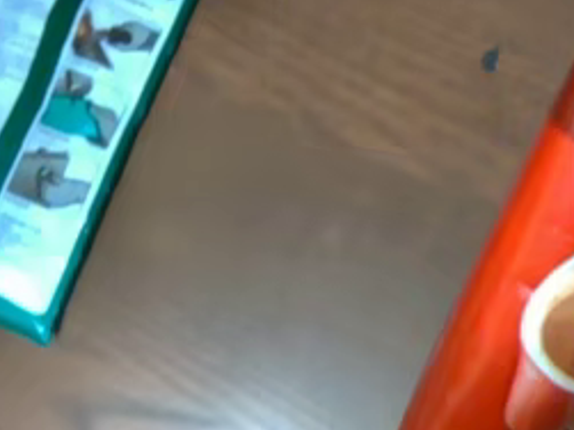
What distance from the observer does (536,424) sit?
64 millimetres

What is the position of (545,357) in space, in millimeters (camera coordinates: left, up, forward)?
(-22, -12, 60)

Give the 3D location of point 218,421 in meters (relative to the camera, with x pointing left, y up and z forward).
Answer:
(0.040, -0.125, 0.452)

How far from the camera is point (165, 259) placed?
48.0 centimetres

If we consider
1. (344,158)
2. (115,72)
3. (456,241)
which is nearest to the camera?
(456,241)

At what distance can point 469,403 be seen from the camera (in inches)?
2.50

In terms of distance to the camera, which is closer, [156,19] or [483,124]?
[483,124]

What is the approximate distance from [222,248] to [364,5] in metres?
0.175

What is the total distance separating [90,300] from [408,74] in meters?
0.245

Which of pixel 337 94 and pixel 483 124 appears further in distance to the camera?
pixel 337 94

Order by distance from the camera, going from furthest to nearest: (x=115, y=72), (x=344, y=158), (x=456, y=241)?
(x=115, y=72), (x=344, y=158), (x=456, y=241)

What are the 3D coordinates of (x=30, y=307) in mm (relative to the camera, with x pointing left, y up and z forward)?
(156, -58, 484)

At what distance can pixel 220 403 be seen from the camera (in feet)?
1.489

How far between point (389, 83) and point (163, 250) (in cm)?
17.5

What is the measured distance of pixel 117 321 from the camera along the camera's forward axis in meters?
0.482

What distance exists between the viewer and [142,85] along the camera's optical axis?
491 mm

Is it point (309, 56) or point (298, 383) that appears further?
point (309, 56)

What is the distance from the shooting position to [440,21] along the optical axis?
45.5 centimetres

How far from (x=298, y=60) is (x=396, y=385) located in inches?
8.28

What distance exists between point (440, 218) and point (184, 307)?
167 millimetres

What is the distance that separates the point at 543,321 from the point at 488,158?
0.389 metres

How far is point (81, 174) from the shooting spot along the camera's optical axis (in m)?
0.486

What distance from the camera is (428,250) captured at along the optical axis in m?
0.433
